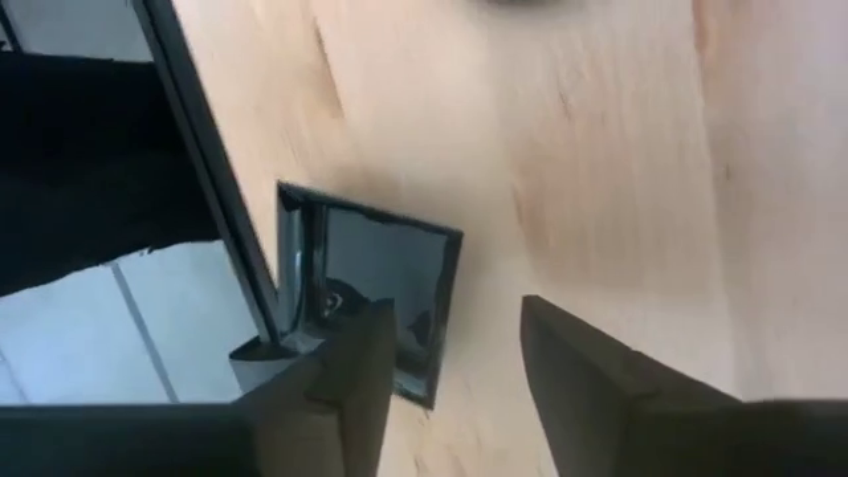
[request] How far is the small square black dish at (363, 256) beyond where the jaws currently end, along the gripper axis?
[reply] Around 3.1 cm
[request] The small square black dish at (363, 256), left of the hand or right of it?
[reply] Left
